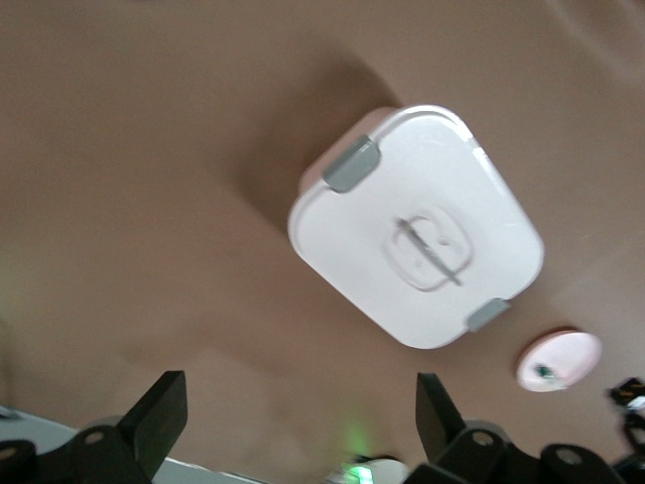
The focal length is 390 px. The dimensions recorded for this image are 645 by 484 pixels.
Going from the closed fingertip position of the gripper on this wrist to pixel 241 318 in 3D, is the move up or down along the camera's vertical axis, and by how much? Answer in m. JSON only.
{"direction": "down", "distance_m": 0.065}

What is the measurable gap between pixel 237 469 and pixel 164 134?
776 mm

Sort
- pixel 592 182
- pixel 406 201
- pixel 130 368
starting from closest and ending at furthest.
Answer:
pixel 406 201 < pixel 592 182 < pixel 130 368

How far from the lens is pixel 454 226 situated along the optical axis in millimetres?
478

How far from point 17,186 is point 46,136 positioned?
0.284 feet

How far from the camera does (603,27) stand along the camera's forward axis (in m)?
0.538

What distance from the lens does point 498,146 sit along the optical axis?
0.602m

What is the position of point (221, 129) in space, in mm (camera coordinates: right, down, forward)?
(-142, -158, 529)

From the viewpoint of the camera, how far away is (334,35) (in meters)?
0.493

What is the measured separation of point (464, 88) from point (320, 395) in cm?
63.9

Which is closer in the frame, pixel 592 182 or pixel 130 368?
pixel 592 182

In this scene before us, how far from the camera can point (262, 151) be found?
1.812ft

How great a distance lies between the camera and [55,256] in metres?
0.581

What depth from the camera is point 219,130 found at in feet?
1.733

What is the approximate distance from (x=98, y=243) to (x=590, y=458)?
0.635m

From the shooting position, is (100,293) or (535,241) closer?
(535,241)

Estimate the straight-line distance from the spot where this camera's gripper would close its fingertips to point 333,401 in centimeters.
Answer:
73.0

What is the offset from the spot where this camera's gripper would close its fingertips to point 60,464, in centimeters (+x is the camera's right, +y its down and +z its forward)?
(-5.8, -0.6, -6.4)

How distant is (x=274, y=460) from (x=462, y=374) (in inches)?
18.83

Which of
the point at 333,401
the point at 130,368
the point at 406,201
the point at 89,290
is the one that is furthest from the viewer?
the point at 333,401

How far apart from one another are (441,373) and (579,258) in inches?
14.20

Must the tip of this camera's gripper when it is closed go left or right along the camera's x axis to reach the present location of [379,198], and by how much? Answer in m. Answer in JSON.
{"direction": "right", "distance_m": 0.071}

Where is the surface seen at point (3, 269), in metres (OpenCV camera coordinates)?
(-0.482, 0.035, 0.579)

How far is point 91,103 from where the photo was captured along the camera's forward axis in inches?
19.22

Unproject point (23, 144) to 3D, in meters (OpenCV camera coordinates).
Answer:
(-0.390, -0.131, 0.500)

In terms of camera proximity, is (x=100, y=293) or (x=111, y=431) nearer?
(x=111, y=431)

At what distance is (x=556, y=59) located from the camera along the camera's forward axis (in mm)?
550
